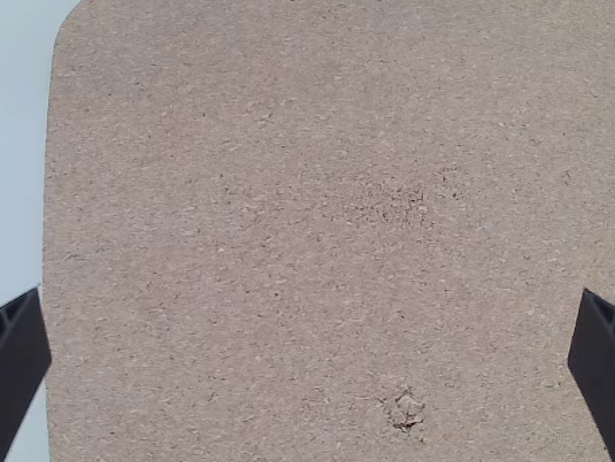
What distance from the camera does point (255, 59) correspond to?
10.81 inches

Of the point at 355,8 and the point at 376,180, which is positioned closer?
the point at 376,180

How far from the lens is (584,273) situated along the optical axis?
0.805 feet

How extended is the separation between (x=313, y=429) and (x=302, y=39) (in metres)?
0.145

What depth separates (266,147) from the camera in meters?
0.262

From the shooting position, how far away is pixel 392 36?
10.91 inches

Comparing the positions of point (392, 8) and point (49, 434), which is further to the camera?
point (392, 8)

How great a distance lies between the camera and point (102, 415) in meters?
0.232

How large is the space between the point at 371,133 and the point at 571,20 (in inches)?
4.06

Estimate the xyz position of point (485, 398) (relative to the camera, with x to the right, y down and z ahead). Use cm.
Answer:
(5.8, 5.5, 23.2)

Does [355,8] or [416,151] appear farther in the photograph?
[355,8]

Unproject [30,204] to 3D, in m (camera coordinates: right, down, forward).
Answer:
(-0.103, -0.010, 0.259)

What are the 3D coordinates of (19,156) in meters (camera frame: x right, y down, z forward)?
(-0.111, -0.029, 0.266)

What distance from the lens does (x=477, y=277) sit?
0.805 feet

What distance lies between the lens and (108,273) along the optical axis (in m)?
0.249

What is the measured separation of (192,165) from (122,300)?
0.176 ft

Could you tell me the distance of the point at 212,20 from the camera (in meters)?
0.281

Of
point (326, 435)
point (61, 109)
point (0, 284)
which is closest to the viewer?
point (326, 435)

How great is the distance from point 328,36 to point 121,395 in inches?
6.01

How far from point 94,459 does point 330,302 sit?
0.096 meters

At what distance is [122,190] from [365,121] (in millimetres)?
91

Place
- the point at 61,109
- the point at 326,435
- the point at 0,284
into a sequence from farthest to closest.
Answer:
the point at 61,109
the point at 0,284
the point at 326,435

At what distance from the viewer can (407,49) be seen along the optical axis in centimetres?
27.5
